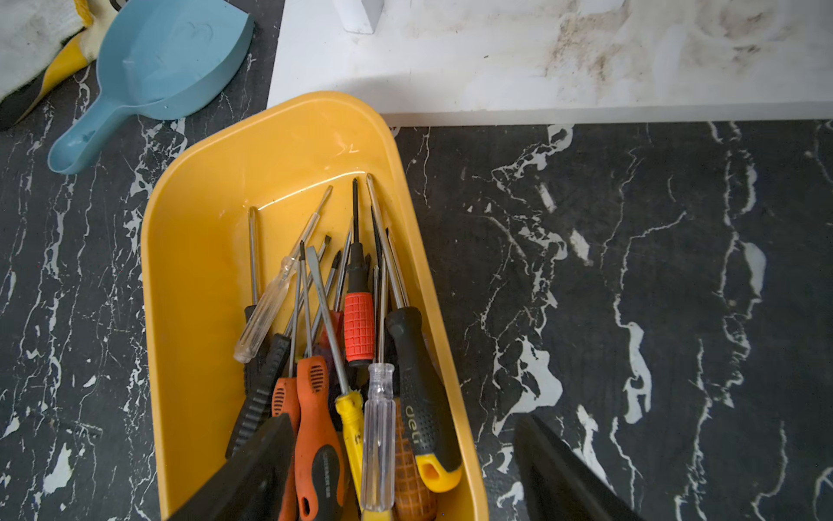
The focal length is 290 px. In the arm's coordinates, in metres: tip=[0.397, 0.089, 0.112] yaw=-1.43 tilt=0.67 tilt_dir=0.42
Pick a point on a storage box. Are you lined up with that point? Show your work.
Storage box: pixel (203, 271)
Going straight down, the gripper lands at: (431, 389)
Offset right in the picture: about -0.164 m
Offset up in the picture: about 0.065 m
Picture right, in the arm's axes = (cos(yaw), sin(yaw)) = (cos(-1.43), sin(-1.43)) = (0.140, -0.990)
Picture up, in the arm's axes = (-sin(yaw), cos(yaw)) = (0.990, 0.140)
Move = offset right * picture right + offset up * picture up = -0.164 * (0.140, -0.990) + 0.065 * (0.990, 0.140) = (0.041, 0.171) m
Target = tip + move = (0.397, 0.089) + (0.041, 0.171) = (0.438, 0.260) m
Length of the move = sqrt(0.041^2 + 0.171^2) = 0.176 m
Lined up (within 0.02 m)? 0.176 >= 0.02, so no
